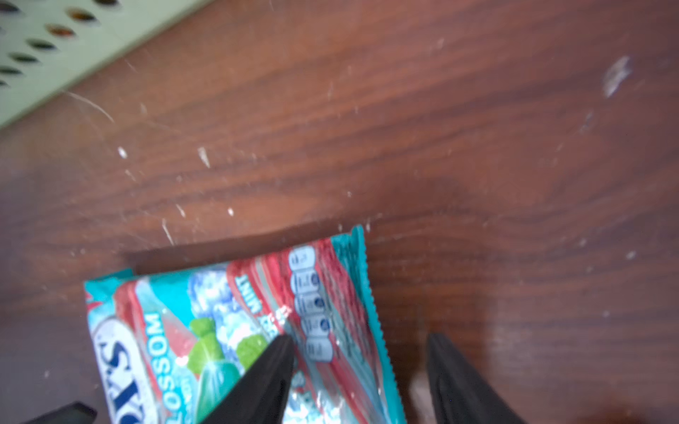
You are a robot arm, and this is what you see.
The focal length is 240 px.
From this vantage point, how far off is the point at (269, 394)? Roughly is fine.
7 cm
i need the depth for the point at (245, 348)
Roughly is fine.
10 cm
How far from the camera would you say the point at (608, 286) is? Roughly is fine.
8 cm
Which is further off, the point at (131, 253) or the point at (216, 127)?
the point at (131, 253)
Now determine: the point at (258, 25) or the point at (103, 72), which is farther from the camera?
the point at (103, 72)
